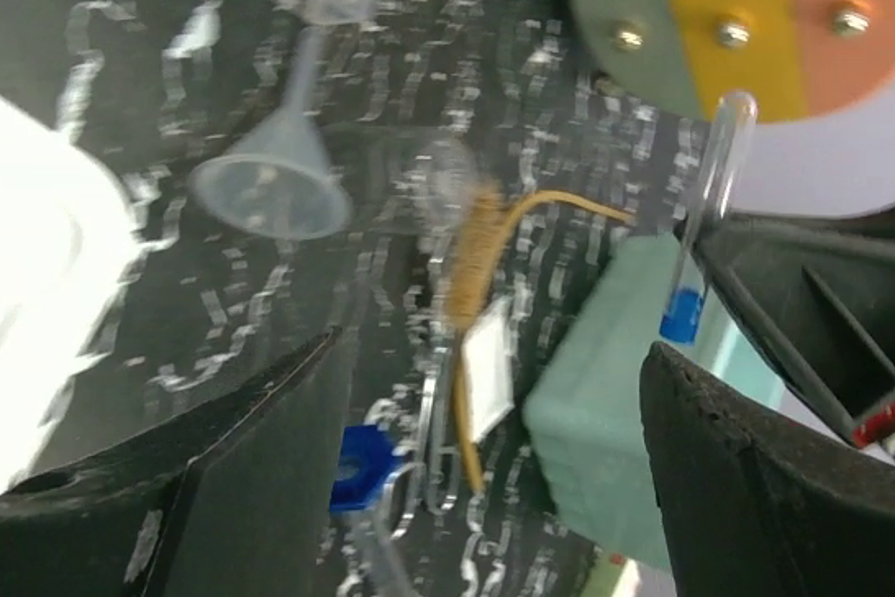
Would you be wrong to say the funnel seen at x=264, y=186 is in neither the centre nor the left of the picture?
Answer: Yes.
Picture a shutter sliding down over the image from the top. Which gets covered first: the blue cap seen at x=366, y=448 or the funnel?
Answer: The funnel.
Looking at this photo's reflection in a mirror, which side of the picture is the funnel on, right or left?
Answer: Right.
